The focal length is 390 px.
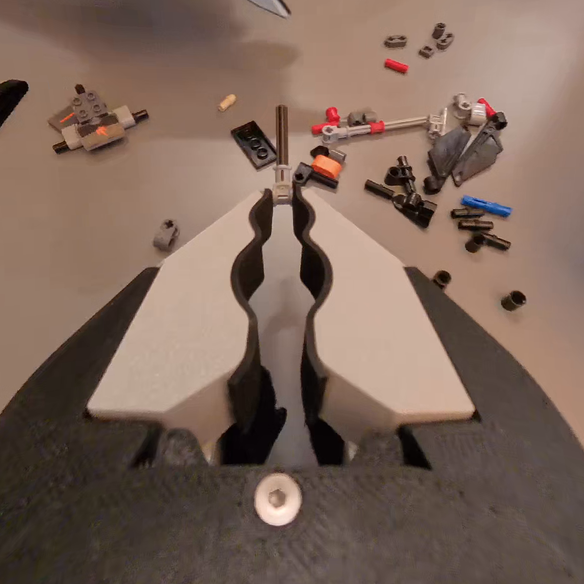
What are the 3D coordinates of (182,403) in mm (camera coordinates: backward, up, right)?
(-68, -17, -18)

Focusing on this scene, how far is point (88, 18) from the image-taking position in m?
0.26

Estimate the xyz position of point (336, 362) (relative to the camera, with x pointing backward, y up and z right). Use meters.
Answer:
(-0.075, -0.012, 0.008)

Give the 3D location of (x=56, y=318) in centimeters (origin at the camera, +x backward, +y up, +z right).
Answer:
(-18.2, -1.0, -10.9)

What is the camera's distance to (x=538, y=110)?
0.23 m

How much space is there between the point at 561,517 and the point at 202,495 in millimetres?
47

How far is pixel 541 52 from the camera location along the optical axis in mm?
247

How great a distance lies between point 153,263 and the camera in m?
0.19

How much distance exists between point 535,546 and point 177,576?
4.1 cm

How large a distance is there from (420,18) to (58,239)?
0.28m

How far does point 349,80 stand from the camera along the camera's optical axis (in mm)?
237

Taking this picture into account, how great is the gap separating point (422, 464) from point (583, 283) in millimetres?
175

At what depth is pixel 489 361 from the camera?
3.00 inches

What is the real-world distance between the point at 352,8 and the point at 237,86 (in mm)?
117

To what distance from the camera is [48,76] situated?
9.31 inches

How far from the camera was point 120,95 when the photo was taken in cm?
23.2

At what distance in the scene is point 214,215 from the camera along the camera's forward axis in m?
0.20
